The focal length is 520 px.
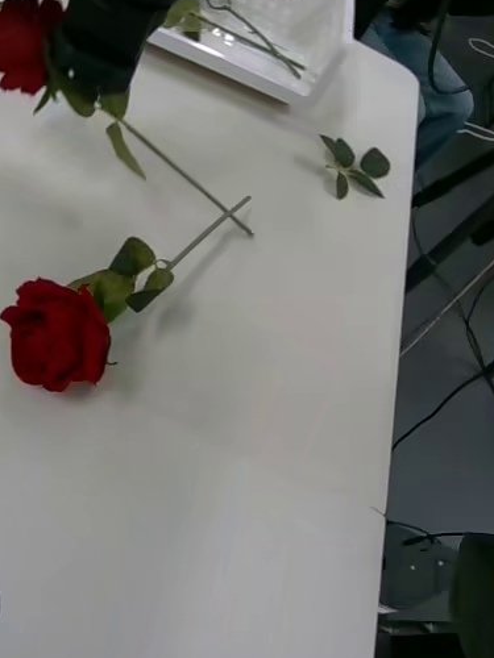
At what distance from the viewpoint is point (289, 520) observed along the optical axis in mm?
406

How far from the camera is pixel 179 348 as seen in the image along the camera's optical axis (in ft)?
1.480

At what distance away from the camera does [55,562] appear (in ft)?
1.086

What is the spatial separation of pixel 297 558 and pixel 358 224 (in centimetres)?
40.9

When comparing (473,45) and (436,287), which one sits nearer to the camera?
(436,287)

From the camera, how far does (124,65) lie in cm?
38.7

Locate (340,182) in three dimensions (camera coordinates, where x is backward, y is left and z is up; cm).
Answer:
(-67.7, -12.3, 19.5)

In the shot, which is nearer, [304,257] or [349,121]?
[304,257]

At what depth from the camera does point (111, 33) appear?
36.7 cm

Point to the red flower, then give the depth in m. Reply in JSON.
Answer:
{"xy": [13, 40], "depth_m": 0.379}

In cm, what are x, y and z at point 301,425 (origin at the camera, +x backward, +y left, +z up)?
(-45.6, -4.6, -8.3)

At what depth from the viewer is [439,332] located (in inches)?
71.21

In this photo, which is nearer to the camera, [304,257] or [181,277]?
[181,277]

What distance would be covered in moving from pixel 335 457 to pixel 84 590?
22.2 centimetres

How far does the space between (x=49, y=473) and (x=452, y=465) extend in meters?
1.403

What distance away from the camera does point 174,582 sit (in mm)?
352

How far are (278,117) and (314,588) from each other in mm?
589

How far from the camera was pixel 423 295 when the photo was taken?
186.9cm
